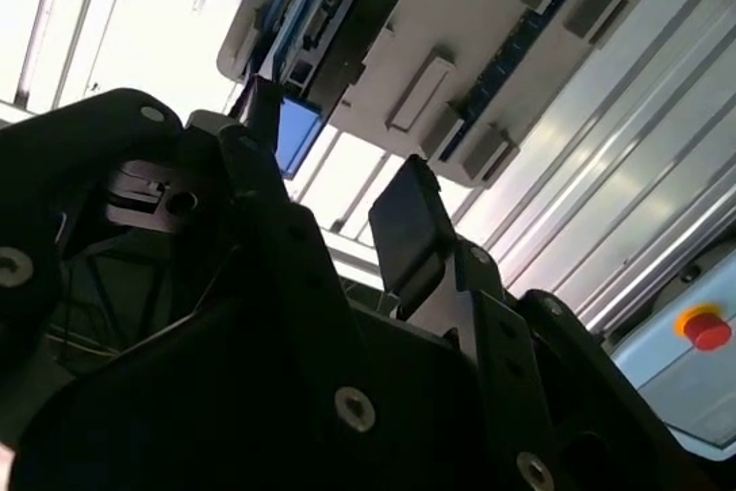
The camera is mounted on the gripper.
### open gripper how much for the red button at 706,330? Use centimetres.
around 2.7 centimetres

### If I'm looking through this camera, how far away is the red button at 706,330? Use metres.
around 0.405 metres

